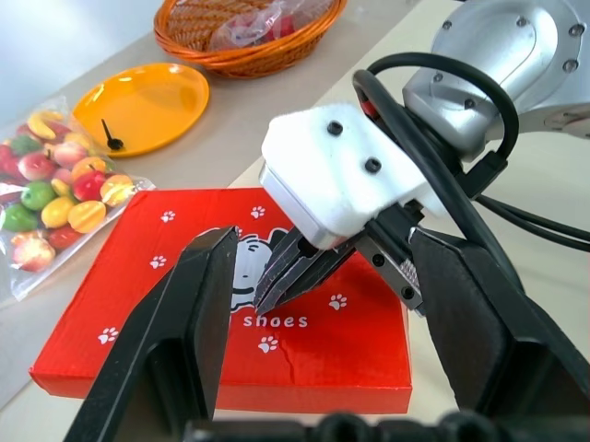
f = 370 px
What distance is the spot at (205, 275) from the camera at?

~0.072 meters

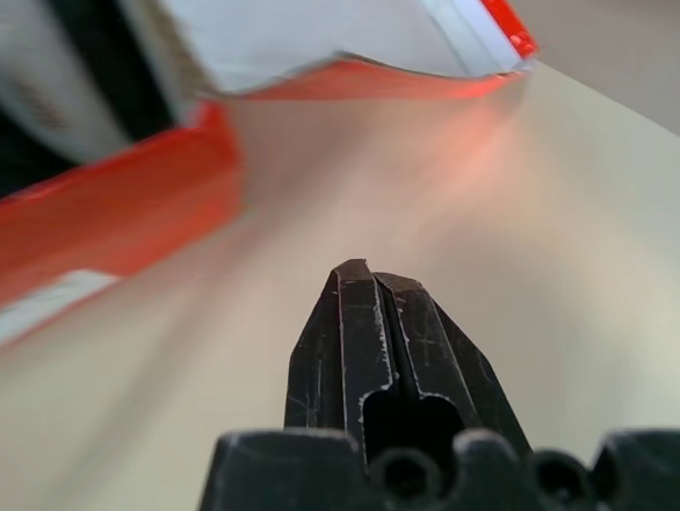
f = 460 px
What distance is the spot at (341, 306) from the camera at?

~0.074 meters

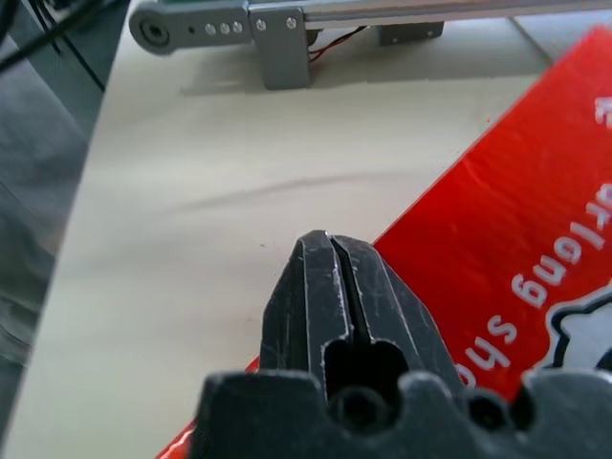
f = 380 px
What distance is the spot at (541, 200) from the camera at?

~0.108 meters

